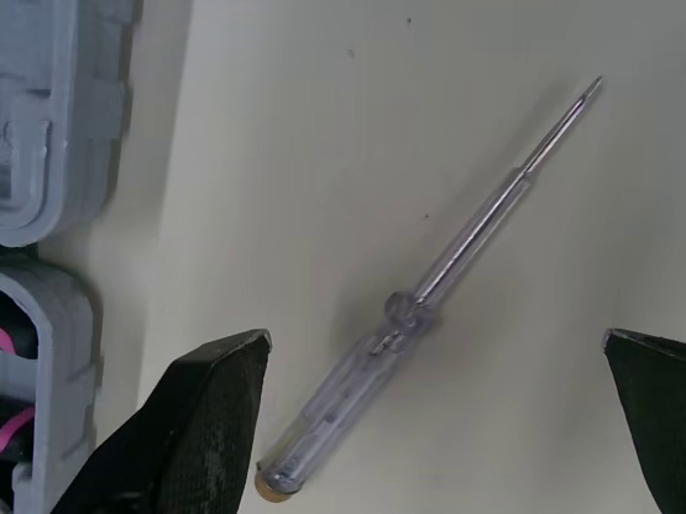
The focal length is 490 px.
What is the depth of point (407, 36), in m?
0.11
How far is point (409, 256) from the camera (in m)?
0.12
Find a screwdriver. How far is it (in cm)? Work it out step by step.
Location: (419, 303)
Endpoints: (264, 496), (587, 86)
Apparent size = sqrt((587 - 264)**2 + (496 - 86)**2) = 522 px
Physical size ~ 13.7 cm
Distance = focal length * physical size / apparent size = 490 * 13.7 / 522 = 12.9 cm
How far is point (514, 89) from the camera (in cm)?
10.8
